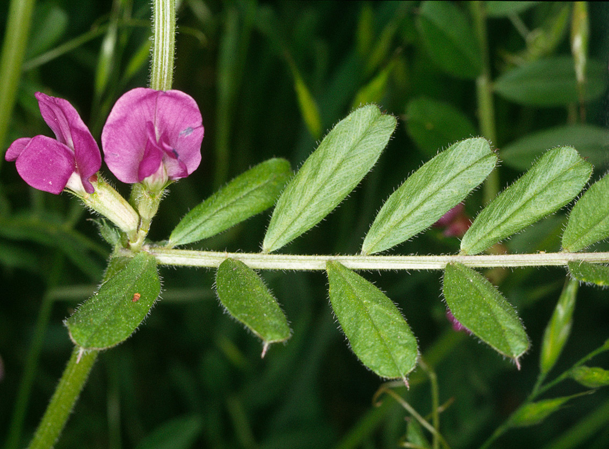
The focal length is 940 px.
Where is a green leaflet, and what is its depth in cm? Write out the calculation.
Location: (330, 174)
Opposite edges: (263, 250), (382, 114)
Span in the image = sqrt((382 - 263)^2 + (250 - 114)^2) = 181 px
Physical span ≈ 2.2 cm
Distance = focal length * physical span / span in the image = 940 * 2.2 / 181 = 11.4 cm
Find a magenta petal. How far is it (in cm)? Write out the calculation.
Location: (128, 133)
Opposite edges: (118, 178), (139, 87)
Span in the image = sqrt((139 - 118)^2 + (178 - 87)^2) = 93 px
Physical span ≈ 1.0 cm
Distance = focal length * physical span / span in the image = 940 * 1.0 / 93 = 10.1 cm
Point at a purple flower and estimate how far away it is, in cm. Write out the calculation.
Location: (153, 136)
Opposite edges: (105, 158), (200, 114)
Span in the image = sqrt((200 - 105)^2 + (158 - 114)^2) = 105 px
Physical span ≈ 1.1 cm
Distance = focal length * physical span / span in the image = 940 * 1.1 / 105 = 9.8 cm
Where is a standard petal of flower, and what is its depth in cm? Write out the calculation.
Location: (72, 135)
Opposite edges: (40, 92), (92, 192)
Span in the image = sqrt((92 - 40)^2 + (192 - 92)^2) = 113 px
Physical span ≈ 1.2 cm
Distance = focal length * physical span / span in the image = 940 * 1.2 / 113 = 10.0 cm
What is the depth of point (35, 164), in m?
0.101
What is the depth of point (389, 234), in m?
0.113
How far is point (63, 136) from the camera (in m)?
0.105
